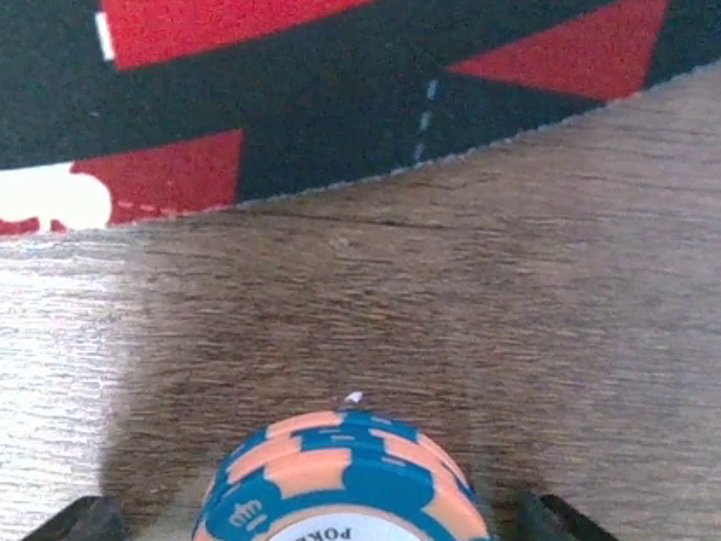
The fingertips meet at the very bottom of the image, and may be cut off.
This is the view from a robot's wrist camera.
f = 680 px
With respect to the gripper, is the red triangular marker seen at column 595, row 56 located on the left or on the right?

My answer: right.

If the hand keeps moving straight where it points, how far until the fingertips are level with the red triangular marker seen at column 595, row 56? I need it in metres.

Around 0.005 m to go.

